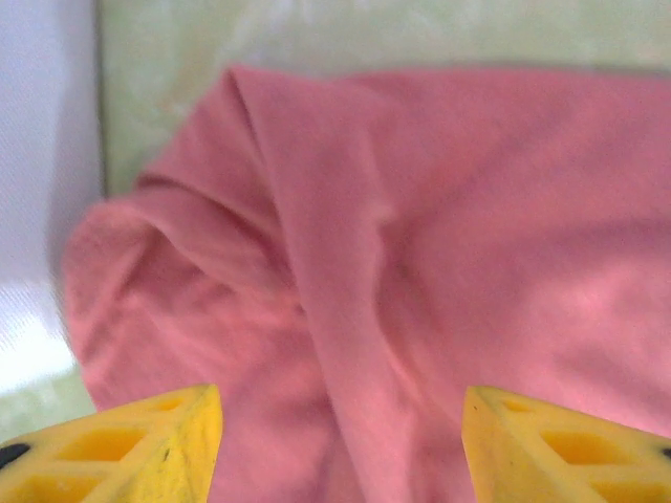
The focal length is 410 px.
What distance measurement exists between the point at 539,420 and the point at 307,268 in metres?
0.116

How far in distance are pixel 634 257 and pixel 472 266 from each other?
0.183 ft

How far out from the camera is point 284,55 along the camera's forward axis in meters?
0.178

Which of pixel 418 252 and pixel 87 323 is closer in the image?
pixel 418 252

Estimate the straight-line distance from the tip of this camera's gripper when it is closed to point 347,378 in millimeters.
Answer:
80

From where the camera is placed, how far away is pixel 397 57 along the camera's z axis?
166 mm

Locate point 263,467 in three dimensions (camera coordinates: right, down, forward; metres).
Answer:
(-0.032, 0.096, 0.180)

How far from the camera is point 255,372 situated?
181mm

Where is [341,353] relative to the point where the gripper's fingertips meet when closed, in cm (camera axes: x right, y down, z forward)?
(0.1, 1.3, 7.7)

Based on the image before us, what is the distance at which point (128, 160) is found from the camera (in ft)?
0.648

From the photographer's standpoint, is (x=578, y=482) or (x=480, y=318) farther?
(x=480, y=318)

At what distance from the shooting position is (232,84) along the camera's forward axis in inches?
7.24

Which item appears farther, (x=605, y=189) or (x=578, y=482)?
(x=605, y=189)

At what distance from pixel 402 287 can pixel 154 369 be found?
0.404ft

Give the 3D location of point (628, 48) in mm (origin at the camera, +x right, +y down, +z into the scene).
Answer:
(105, -73, 146)

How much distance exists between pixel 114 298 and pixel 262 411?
91 mm

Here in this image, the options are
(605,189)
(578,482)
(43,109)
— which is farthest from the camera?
(43,109)

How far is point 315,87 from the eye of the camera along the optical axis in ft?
0.573

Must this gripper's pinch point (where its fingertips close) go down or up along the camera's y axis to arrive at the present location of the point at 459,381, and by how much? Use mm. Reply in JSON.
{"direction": "down", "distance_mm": 21}

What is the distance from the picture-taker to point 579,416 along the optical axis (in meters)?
0.074

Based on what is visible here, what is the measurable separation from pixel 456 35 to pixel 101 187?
0.172m

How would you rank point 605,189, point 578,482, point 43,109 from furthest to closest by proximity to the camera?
point 43,109, point 605,189, point 578,482

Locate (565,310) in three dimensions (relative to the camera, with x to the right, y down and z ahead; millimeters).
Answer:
(85, 22, 151)

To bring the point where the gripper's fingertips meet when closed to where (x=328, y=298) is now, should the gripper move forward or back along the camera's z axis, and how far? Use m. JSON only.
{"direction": "forward", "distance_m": 0.078}

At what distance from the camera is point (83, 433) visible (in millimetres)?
69

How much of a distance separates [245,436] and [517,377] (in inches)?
4.63

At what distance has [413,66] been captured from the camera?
0.165 metres
